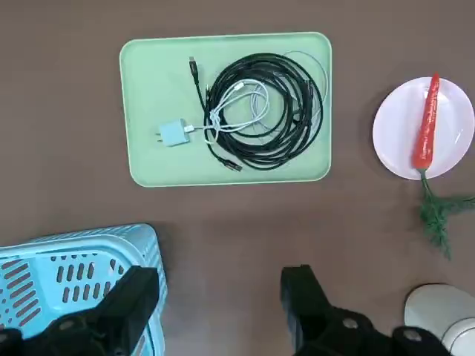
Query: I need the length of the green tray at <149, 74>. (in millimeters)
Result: about 383mm
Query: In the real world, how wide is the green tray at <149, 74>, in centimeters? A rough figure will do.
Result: about 27cm
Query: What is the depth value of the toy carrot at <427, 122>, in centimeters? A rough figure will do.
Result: about 51cm
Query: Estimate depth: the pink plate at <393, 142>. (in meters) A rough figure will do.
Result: about 0.53m
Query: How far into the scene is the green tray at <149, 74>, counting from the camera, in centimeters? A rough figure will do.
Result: about 52cm
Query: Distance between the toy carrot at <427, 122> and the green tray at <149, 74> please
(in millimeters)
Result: about 509mm
